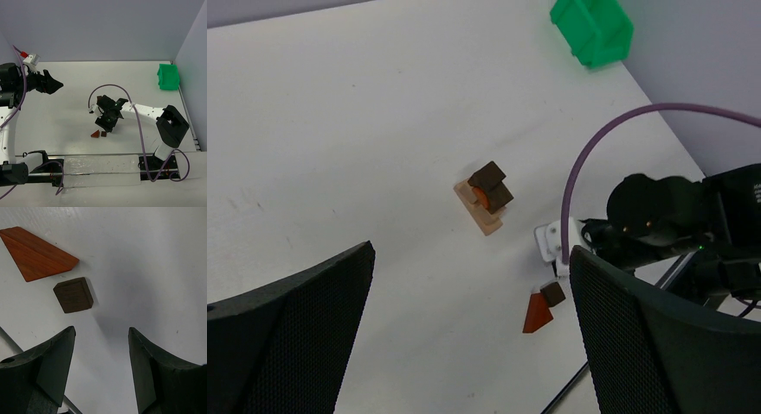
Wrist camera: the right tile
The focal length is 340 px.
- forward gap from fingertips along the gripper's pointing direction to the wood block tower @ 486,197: 22.8 cm.
